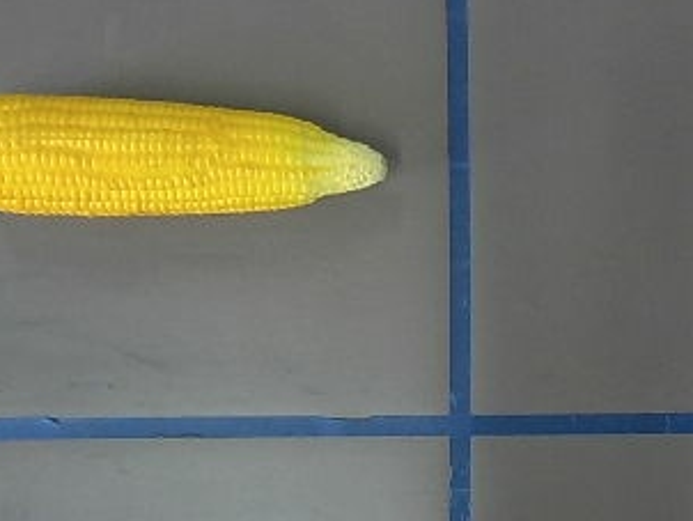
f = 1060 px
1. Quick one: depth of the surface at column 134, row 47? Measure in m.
0.515 metres
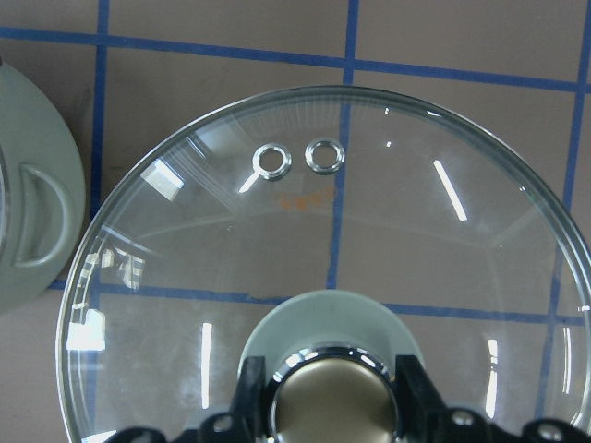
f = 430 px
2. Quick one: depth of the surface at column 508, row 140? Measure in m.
0.427 metres
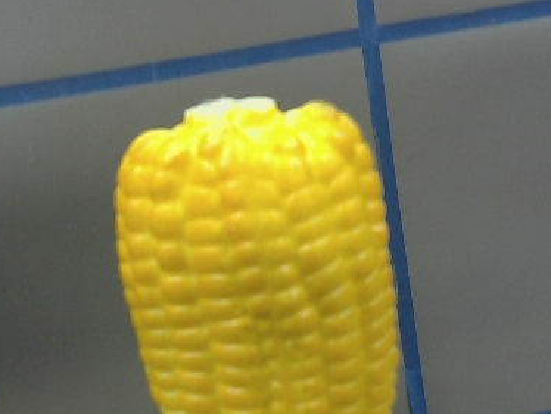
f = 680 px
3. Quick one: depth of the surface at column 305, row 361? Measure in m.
0.114 metres
